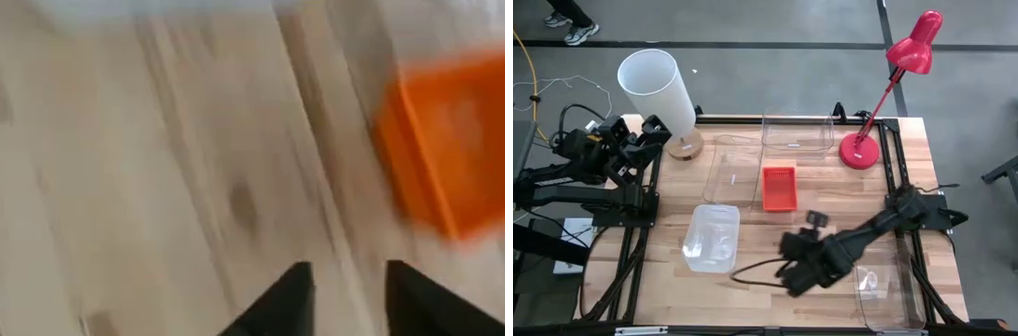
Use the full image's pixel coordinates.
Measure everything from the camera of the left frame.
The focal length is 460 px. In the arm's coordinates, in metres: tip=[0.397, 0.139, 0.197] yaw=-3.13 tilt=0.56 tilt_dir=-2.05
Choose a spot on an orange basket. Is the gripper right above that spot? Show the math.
Orange basket: pixel (493, 131)
Where the gripper would land: (240, 263)
Offset right in the image ≈ 0.202 m
Offset up in the image ≈ 0.108 m
Image right, in the arm's axes = (cos(yaw), sin(yaw)) = (cos(-3.13), sin(-3.13)) = (-1.000, -0.012)
Image up, in the arm's axes = (-sin(yaw), cos(yaw)) = (0.012, -1.000)
Move = offset right × image right + offset up × image up = 0.202 × (-1.000, -0.012) + 0.108 × (0.012, -1.000) = (-0.201, -0.110) m
Target = tip + move = (0.397, 0.139) + (-0.201, -0.110) = (0.196, 0.029) m
Length of the move = √((-0.201)² + (-0.110)²) = 0.229 m
Lined up (within 0.02 m)? 0.229 ≥ 0.02, so no
